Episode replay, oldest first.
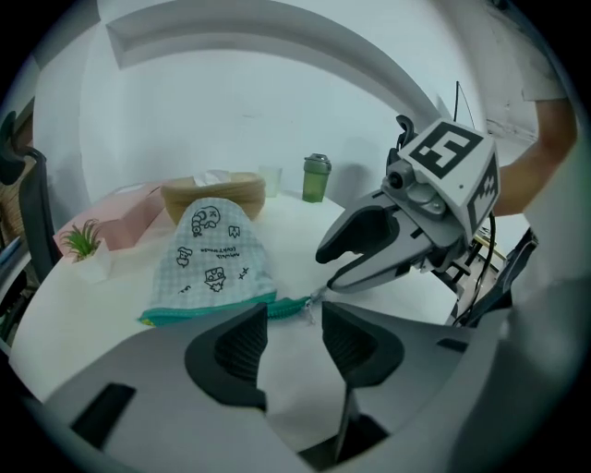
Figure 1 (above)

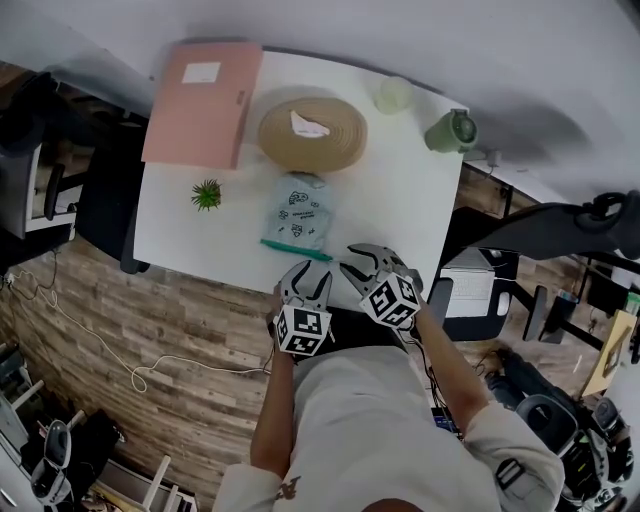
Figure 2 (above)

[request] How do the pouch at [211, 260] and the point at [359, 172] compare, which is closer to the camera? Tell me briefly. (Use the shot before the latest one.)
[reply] I'd say the pouch at [211, 260].
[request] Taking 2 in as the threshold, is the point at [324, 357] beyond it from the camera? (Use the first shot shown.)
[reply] Yes.
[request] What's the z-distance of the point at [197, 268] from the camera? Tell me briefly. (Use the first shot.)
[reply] Somewhere near 5.5 in.
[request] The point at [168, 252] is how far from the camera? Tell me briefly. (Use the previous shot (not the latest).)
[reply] Looks like 5.2 in.
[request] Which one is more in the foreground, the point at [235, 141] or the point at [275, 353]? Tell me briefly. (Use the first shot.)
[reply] Closer: the point at [275, 353]
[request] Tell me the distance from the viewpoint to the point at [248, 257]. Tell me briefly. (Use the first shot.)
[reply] The depth is 7.0 in.
